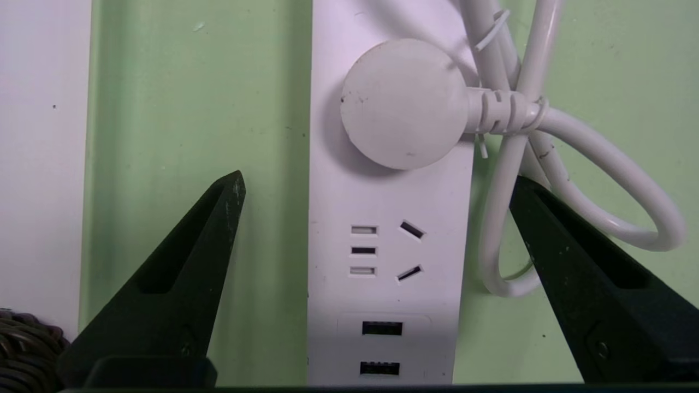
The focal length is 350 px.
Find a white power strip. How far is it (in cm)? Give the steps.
Location: (386, 213)
Opposite edges: (310, 191), (469, 193)
Size in pixels = sqrt((469 - 310)^2 + (193 - 191)^2) = 159 px
Actual size ≈ 4.5 cm
Distance = focal length * actual size / size in pixels = 350 * 4.5 / 159 = 9.9 cm
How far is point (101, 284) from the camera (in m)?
0.134
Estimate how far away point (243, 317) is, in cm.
14.2
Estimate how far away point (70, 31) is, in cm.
12.8
